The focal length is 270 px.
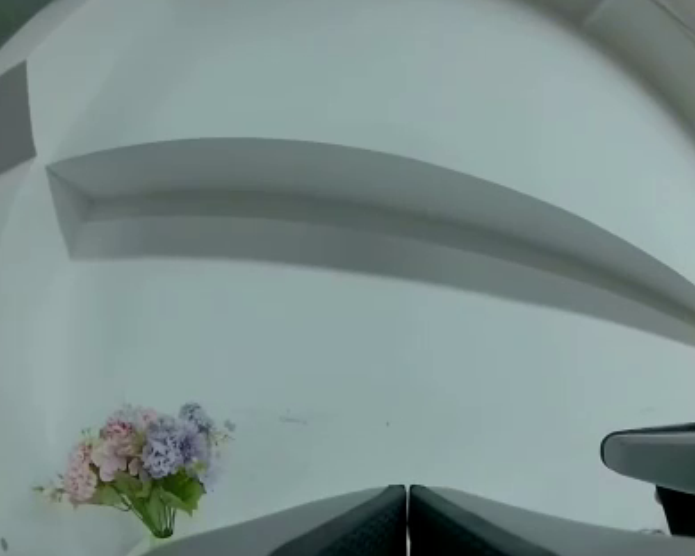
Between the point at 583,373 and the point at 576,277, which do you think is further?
the point at 576,277

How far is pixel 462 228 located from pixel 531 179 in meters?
0.18

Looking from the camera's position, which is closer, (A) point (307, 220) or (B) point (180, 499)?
(B) point (180, 499)

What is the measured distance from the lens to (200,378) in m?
0.46

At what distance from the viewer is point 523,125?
1.653ft

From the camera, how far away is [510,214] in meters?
0.50

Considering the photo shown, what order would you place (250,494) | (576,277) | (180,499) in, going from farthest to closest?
1. (576,277)
2. (250,494)
3. (180,499)

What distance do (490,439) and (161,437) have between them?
1.840ft

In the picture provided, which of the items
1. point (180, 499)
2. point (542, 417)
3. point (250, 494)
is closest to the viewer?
point (180, 499)

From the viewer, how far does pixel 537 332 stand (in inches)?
20.34

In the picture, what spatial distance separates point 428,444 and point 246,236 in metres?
0.54

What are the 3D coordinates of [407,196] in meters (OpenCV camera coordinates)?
(0.111, -0.161, 0.528)

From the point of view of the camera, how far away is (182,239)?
21.51 inches

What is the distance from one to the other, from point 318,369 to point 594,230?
0.65 metres

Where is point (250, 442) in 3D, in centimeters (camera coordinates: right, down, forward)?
(-18.6, 28.1, 42.1)

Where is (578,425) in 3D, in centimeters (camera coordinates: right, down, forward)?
(56.3, 33.6, 44.1)

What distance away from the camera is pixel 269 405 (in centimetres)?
44.7

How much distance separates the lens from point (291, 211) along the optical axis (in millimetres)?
572

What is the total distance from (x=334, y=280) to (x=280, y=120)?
292mm

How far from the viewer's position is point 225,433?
1.214 feet

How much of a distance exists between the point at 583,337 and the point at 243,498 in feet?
2.83

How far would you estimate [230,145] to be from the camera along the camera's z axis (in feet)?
1.47

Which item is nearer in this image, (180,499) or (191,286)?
(180,499)
